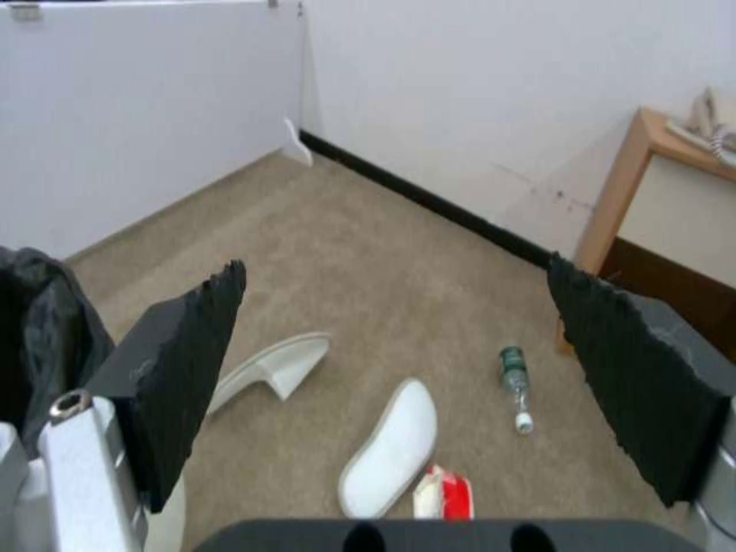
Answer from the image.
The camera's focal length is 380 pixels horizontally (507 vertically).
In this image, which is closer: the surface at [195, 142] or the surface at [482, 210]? surface at [195, 142]
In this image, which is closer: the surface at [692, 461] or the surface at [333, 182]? surface at [692, 461]
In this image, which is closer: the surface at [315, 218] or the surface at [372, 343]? surface at [372, 343]
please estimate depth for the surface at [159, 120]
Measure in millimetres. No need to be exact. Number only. 976
